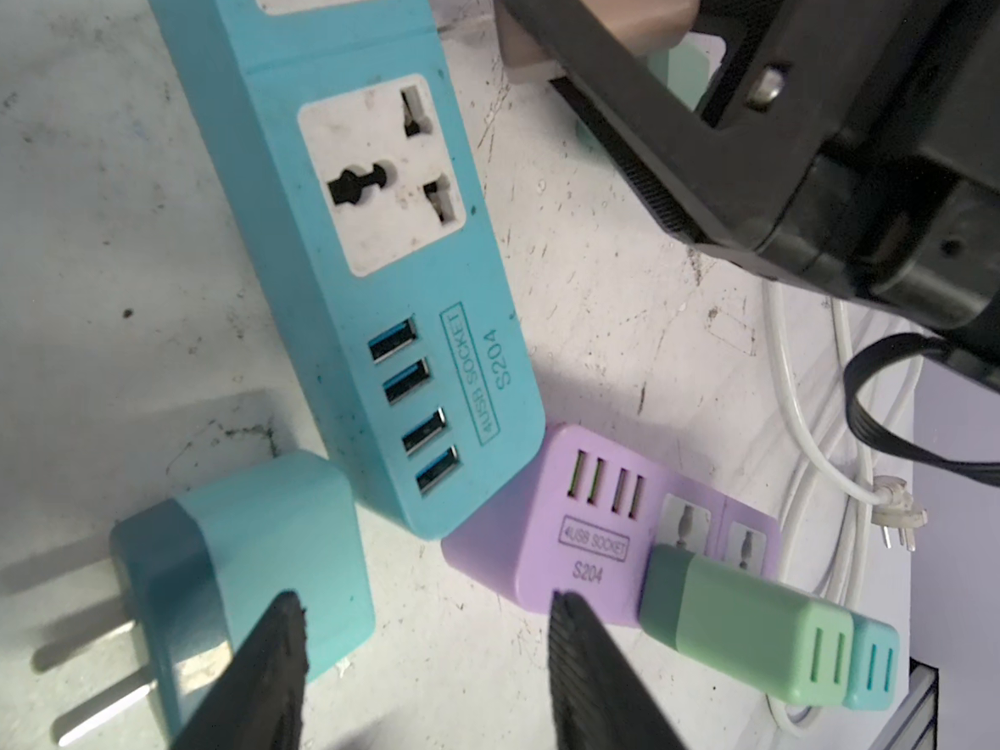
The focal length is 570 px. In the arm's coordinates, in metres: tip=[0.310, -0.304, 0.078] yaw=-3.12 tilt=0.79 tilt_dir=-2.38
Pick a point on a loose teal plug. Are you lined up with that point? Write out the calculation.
Loose teal plug: pixel (253, 559)
Where the gripper would land if lowered vertically: (331, 561)
Gap right in the image ≈ -0.017 m
Gap up in the image ≈ 0.005 m
Image right, in the arm's axes = (cos(yaw), sin(yaw)) = (cos(-3.12), sin(-3.12)) = (-1.000, -0.022)
Image up, in the arm's axes = (-sin(yaw), cos(yaw)) = (0.022, -1.000)
Move = gap right * image right + gap up * image up = -0.017 * (-1.000, -0.022) + 0.005 * (0.022, -1.000) = (0.017, -0.005) m
Goal = tip + move = (0.310, -0.304) + (0.017, -0.005) = (0.327, -0.309) m
Distance to move = sqrt(0.017^2 + (-0.005)^2) = 0.018 m
Lined up (within 0.02 m)? 0.018 < 0.02, so yes
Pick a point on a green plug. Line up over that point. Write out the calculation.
Green plug: pixel (738, 629)
Where the gripper would land if lowered vertically: (331, 561)
Gap right in the image ≈ 0.107 m
Gap up in the image ≈ -0.031 m
Image right, in the arm's axes = (cos(yaw), sin(yaw)) = (cos(-3.12), sin(-3.12)) = (-1.000, -0.022)
Image up, in the arm's axes = (-sin(yaw), cos(yaw)) = (0.022, -1.000)
Move = gap right * image right + gap up * image up = 0.107 * (-1.000, -0.022) + (-0.031) * (0.022, -1.000) = (-0.108, 0.029) m
Goal = tip + move = (0.310, -0.304) + (-0.108, 0.029) = (0.202, -0.275) m
Distance to move = sqrt((-0.108)^2 + 0.029^2) = 0.112 m
Lined up before the move (within 0.02 m)? 0.112 >= 0.02, so no
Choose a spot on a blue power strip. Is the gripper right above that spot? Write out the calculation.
Blue power strip: pixel (332, 154)
Where the gripper would land if lowered vertically: (331, 561)
Gap right in the image ≈ -0.004 m
Gap up in the image ≈ 0.080 m
Image right, in the arm's axes = (cos(yaw), sin(yaw)) = (cos(-3.12), sin(-3.12)) = (-1.000, -0.022)
Image up, in the arm's axes = (-sin(yaw), cos(yaw)) = (0.022, -1.000)
Move = gap right * image right + gap up * image up = -0.004 * (-1.000, -0.022) + 0.080 * (0.022, -1.000) = (0.006, -0.080) m
Goal = tip + move = (0.310, -0.304) + (0.006, -0.080) = (0.316, -0.384) m
Distance to move = sqrt(0.006^2 + (-0.080)^2) = 0.080 m
Lined up (within 0.02 m)? 0.080 >= 0.02, so no
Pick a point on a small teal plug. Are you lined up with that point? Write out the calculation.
Small teal plug: pixel (875, 664)
Where the gripper would land if lowered vertically: (331, 561)
Gap right in the image ≈ 0.167 m
Gap up in the image ≈ -0.054 m
Image right, in the arm's axes = (cos(yaw), sin(yaw)) = (cos(-3.12), sin(-3.12)) = (-1.000, -0.022)
Image up, in the arm's axes = (-sin(yaw), cos(yaw)) = (0.022, -1.000)
Move = gap right * image right + gap up * image up = 0.167 * (-1.000, -0.022) + (-0.054) * (0.022, -1.000) = (-0.168, 0.050) m
Goal = tip + move = (0.310, -0.304) + (-0.168, 0.050) = (0.142, -0.254) m
Distance to move = sqrt((-0.168)^2 + 0.050^2) = 0.175 m
Lined up (within 0.02 m)? 0.175 >= 0.02, so no
